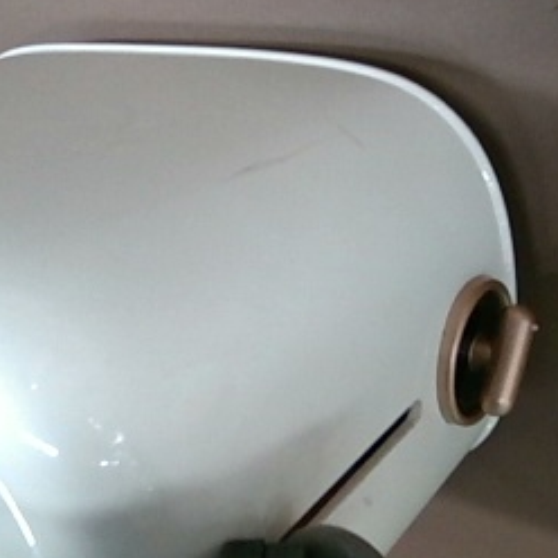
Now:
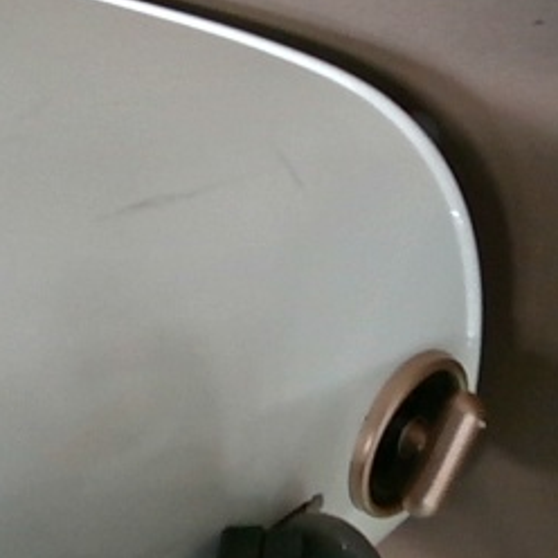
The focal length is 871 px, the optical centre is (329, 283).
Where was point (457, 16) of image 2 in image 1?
[480, 11]
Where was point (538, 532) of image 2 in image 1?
out of view
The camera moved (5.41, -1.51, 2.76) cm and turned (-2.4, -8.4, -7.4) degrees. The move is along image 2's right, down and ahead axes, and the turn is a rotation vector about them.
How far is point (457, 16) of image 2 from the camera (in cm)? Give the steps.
Same point in image 1: (480, 11)
Lens distortion: small
With the camera's turn undone = (480, 11) rotated by (2.4, 8.4, 7.4) degrees = (658, -10)
Shift in x = 658 - 457 = 201 px
Pixels from centre = 658 - 329 = 329 px
Depth = (focal length × move right - pixels from centre × move ahead) / shift = (871 × 5.41 - 329 × 2.76) / 201 = (4712.11 - 908.04) / 201 = 3804.07 / 201 = 18.9 cm
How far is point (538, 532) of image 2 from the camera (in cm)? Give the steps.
Same point in image 1: out of view, so can't triangulate
Depth by eye ≈ 23.0 cm
